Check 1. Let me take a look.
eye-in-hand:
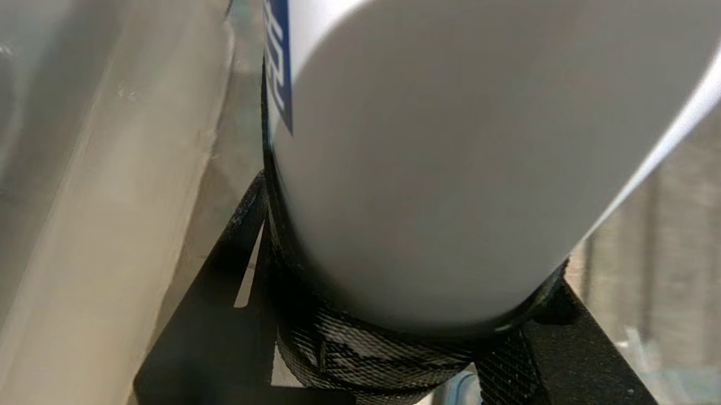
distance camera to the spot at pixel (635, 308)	438 millimeters
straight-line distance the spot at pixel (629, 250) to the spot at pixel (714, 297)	106 millimeters
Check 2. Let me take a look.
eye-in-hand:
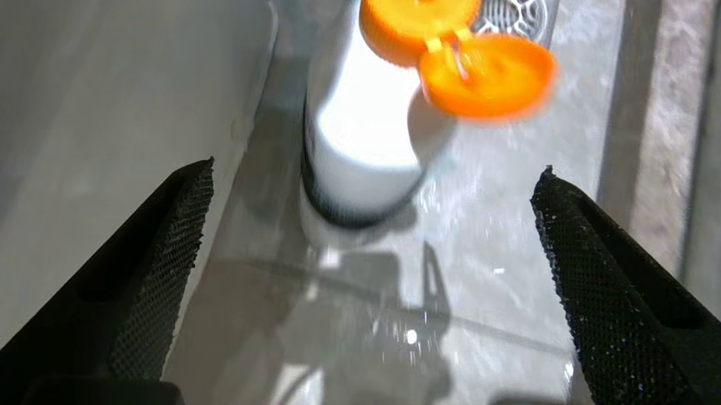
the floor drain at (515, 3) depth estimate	430 millimeters
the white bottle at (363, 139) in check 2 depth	146 millimeters
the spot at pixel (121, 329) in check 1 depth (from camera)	341 millimeters
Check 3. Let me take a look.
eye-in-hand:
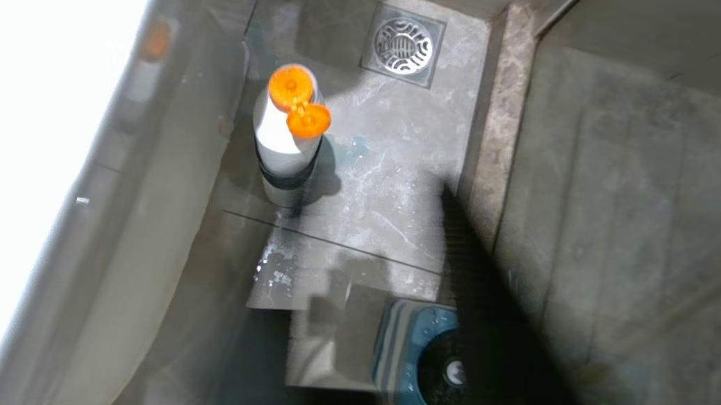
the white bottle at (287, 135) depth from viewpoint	333 millimeters
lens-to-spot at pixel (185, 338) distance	513 millimeters
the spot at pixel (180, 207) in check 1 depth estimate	379 millimeters
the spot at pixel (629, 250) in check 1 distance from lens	438 millimeters
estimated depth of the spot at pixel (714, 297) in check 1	458 millimeters
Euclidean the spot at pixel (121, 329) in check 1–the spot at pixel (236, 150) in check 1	179 millimeters
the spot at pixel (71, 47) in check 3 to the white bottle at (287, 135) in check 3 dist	194 millimeters
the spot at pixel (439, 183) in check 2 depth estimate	386 millimeters
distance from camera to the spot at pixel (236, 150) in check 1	404 millimeters
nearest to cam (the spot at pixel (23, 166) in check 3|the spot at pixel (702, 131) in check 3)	The spot at pixel (23, 166) in check 3
